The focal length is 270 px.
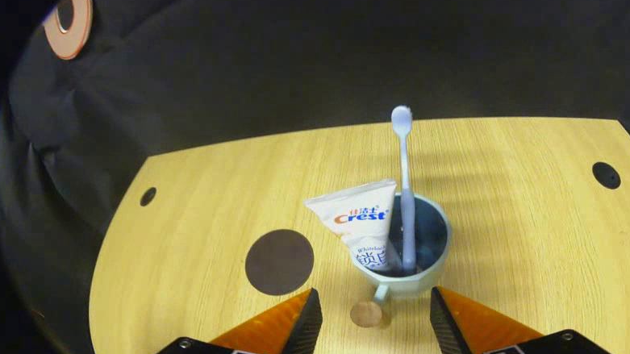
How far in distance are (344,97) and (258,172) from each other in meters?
0.181

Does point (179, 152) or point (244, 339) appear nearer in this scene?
point (244, 339)

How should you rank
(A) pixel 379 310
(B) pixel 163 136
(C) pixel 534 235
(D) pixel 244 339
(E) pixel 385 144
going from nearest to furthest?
(D) pixel 244 339 → (A) pixel 379 310 → (C) pixel 534 235 → (E) pixel 385 144 → (B) pixel 163 136

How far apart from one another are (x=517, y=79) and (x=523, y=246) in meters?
0.235

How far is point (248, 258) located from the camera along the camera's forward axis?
29.6cm

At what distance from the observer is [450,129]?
328 millimetres

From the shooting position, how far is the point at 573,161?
22.2cm

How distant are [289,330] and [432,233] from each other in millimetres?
146

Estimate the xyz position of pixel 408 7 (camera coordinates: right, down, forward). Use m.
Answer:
(0.079, -0.190, 0.189)

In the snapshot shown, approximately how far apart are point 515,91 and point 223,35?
38.2 centimetres

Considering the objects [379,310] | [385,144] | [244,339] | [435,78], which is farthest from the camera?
[385,144]

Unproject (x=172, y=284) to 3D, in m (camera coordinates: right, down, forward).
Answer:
(-0.220, 0.171, 0.309)

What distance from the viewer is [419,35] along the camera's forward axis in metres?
0.219

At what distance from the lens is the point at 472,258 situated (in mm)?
211

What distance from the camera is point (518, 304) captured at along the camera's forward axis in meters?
0.159

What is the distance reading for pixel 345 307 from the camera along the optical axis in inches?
8.82

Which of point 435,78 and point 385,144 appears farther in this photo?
point 385,144

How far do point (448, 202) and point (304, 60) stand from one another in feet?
0.836

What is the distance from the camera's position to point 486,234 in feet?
0.722

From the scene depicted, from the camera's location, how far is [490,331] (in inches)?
2.79

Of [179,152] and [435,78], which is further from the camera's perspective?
[179,152]

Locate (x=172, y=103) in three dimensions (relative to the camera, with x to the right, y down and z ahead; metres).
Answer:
(-0.255, -0.141, 0.385)

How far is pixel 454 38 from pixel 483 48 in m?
0.039
